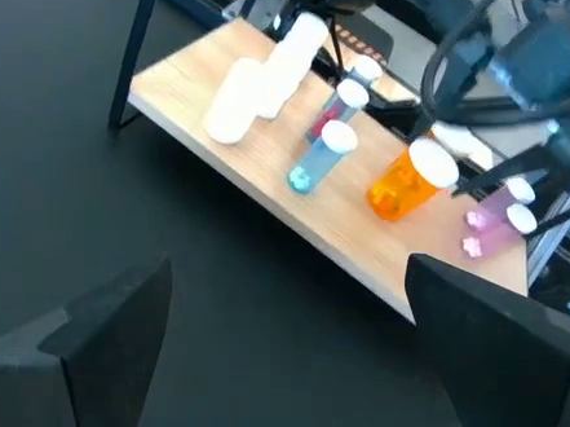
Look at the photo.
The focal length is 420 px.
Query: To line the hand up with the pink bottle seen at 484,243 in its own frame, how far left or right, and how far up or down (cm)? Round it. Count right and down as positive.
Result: (20, 12)
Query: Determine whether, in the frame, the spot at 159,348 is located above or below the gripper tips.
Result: Below.
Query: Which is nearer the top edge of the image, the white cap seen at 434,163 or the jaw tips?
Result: The white cap seen at 434,163.
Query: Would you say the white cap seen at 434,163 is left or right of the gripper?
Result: right
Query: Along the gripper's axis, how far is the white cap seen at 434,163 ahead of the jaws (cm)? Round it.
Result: 23
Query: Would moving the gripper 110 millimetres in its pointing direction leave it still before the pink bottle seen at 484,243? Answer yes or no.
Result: Yes.
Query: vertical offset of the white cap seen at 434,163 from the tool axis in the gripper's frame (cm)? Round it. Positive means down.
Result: 3
